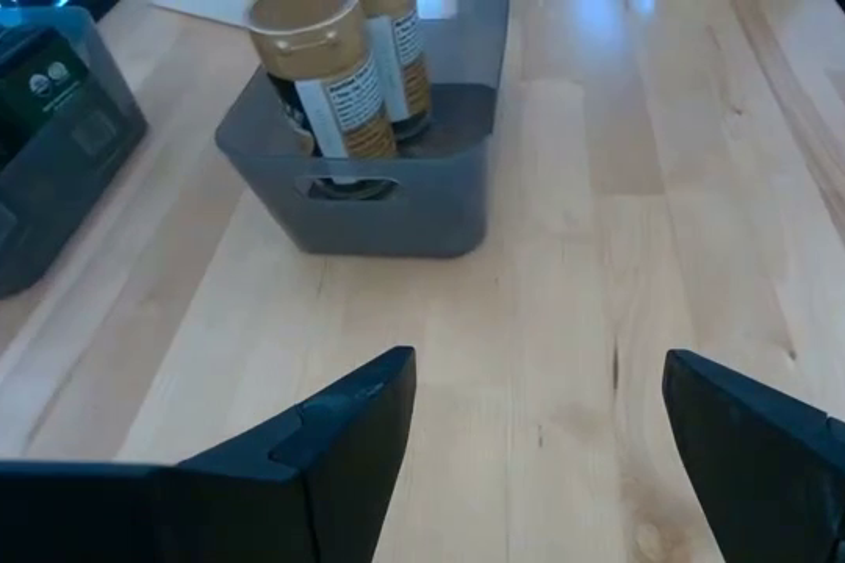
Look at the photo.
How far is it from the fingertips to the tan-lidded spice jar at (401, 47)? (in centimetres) 26.7
